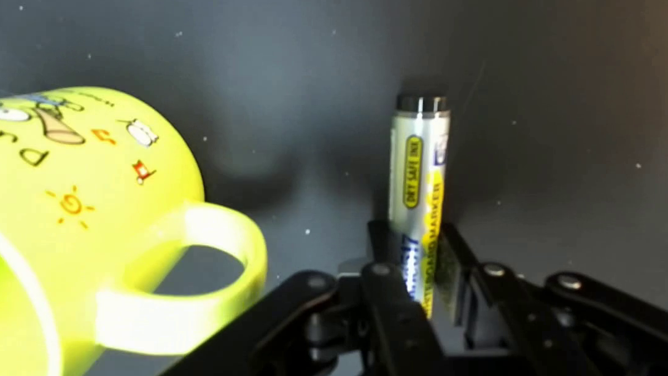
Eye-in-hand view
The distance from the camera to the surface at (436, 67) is 15.9 cm.
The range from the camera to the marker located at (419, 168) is 15.0 cm.
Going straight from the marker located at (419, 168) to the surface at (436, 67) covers 3.7 cm.
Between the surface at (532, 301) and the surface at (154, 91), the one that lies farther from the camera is the surface at (154, 91).
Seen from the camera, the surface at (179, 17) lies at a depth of 16.1 cm.
